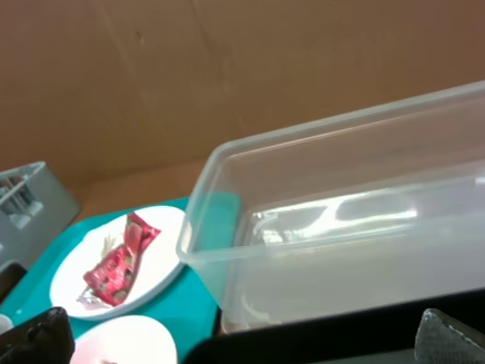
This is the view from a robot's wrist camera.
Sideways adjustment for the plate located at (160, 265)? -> left by 99mm
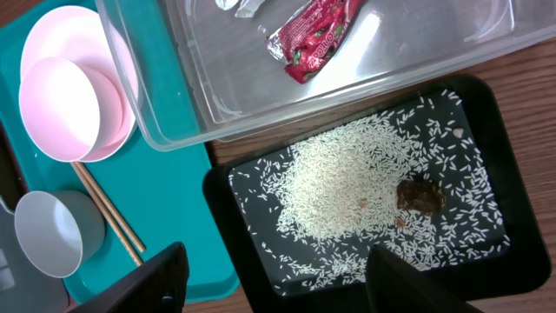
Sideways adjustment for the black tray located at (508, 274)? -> right by 208mm
